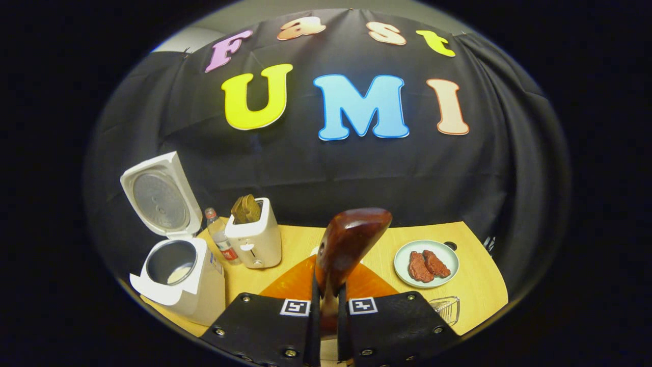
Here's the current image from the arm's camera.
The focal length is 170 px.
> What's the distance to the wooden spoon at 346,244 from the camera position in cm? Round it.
Approx. 7 centimeters.
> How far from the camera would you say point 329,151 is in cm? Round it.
Approx. 61 centimeters.
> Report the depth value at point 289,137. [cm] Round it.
Approx. 60 centimeters.
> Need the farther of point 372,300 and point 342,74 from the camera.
Point 342,74.
